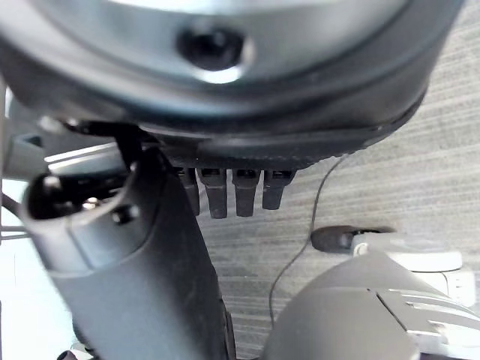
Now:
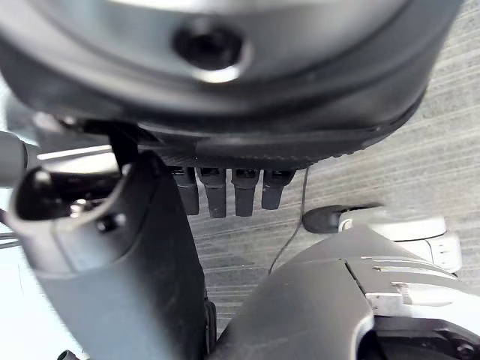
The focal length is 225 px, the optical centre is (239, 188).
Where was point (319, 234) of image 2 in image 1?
[326, 253]
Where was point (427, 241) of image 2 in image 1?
[444, 274]
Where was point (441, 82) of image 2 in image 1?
[460, 115]
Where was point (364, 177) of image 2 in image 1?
[377, 200]
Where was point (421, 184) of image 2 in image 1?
[434, 213]
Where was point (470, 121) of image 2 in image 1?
out of view
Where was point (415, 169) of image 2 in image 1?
[428, 198]
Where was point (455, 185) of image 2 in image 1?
[467, 217]
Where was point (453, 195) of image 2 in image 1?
[464, 227]
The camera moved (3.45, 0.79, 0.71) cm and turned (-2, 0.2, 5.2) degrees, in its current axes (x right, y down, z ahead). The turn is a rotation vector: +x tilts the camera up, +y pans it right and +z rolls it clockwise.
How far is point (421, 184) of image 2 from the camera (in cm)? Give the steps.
Match in image 1: (434, 213)
Lens distortion: small
Without the rotation = (434, 213) rotated by (2, -0.2, -5.2) degrees = (433, 187)
Disparity in x = 433 - 421 = 12 px
Pixels from centre = 433 - 239 = 194 px
Depth = (focal length * move right - pixels from centre * move ahead) / disparity = (225 * 3.45 - 194 * 0.71) / 12 = (776.25 - 137.74) / 12 = 638.51 / 12 = 53.2 cm
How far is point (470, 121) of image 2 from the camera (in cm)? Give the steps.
Match in image 1: out of view, so can't triangulate
Depth ~ 48.1 cm
